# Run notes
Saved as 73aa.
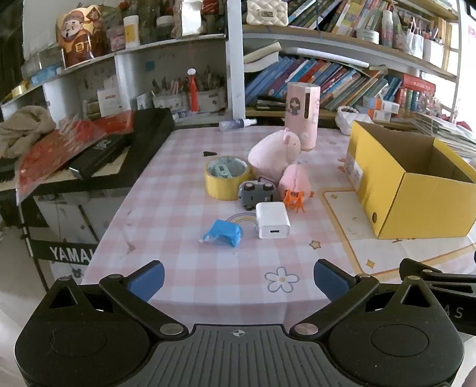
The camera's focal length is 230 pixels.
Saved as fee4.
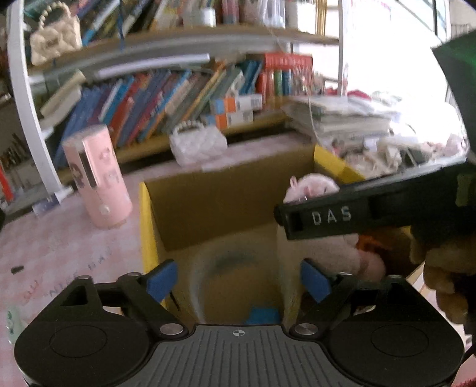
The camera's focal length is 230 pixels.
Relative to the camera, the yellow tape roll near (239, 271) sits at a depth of 0.286 metres.
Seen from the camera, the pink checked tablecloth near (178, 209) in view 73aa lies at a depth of 0.380 metres.
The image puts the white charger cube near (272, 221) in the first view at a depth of 0.315 metres.
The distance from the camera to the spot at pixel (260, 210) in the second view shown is 0.336 metres.
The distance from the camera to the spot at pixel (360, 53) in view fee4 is 1.045 metres.
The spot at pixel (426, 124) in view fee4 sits 1.294 metres from the camera.
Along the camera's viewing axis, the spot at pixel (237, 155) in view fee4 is 0.568 metres out.
